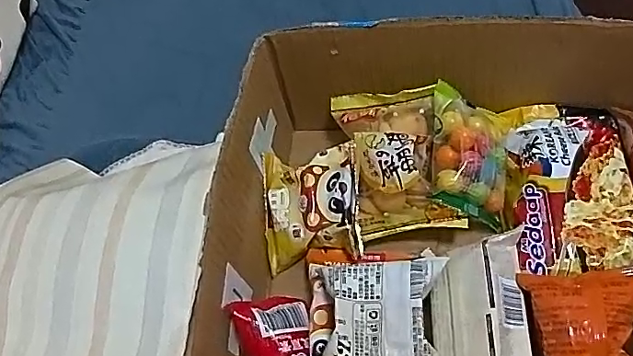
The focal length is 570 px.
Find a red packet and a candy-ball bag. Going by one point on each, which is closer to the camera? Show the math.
Red packet: pixel (275, 327), depth ≈ 29.0 cm
Candy-ball bag: pixel (468, 152), depth ≈ 35.5 cm
Comparison: 29.0 < 35.5
Closer: red packet
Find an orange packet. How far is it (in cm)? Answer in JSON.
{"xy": [583, 322], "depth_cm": 29.7}
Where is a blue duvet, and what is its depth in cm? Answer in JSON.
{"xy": [280, 0], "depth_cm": 104.0}
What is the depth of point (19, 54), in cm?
97.2
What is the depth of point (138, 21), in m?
1.02
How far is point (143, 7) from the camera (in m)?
1.04
